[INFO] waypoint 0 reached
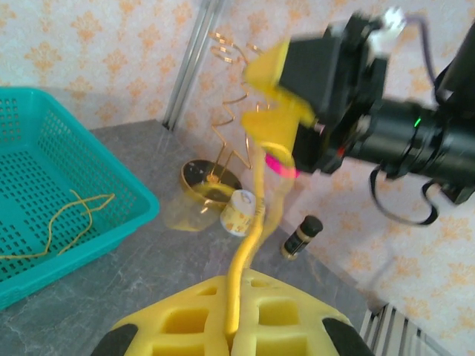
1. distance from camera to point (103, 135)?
~673 mm
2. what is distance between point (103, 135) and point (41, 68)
~189 mm
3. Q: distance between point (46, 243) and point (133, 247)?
~124 mm
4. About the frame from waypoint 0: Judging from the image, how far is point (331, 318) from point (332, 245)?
~670 mm
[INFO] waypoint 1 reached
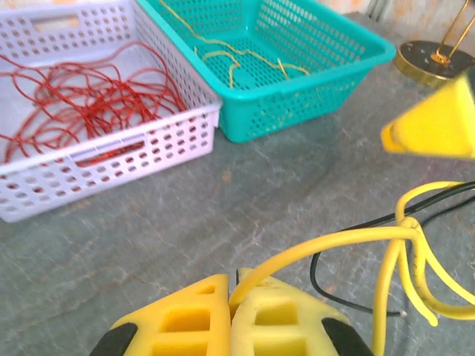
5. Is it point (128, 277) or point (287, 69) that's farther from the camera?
point (287, 69)
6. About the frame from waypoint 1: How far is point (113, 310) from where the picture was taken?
~251 mm
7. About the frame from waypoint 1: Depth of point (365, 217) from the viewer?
~330 mm
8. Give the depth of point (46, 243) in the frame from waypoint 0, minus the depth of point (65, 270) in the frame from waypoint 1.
151 mm
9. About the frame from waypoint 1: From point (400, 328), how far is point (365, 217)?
~115 mm
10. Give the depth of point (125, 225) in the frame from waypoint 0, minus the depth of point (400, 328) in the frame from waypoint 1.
122 mm
